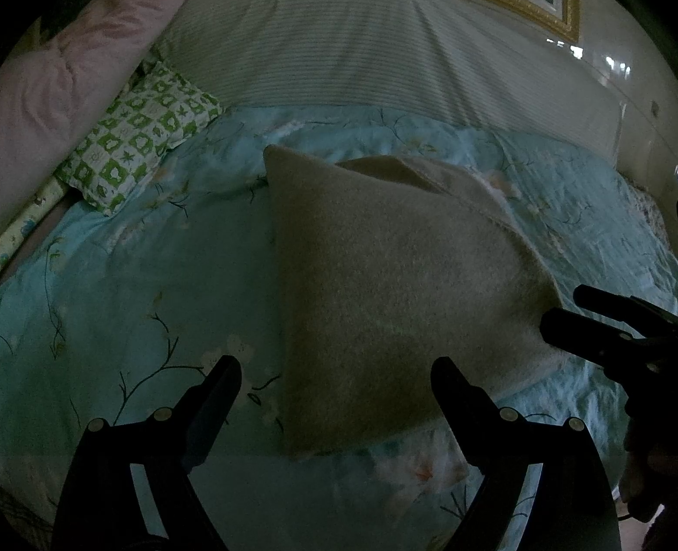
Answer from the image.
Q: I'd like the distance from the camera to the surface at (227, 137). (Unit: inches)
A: approx. 15.3 inches
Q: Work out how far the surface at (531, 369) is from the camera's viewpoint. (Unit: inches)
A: approx. 5.8 inches
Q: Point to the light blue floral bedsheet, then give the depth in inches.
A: (123, 297), 8.0 inches
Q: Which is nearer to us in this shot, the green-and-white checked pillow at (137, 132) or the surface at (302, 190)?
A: the surface at (302, 190)
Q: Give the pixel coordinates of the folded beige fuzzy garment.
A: (384, 289)
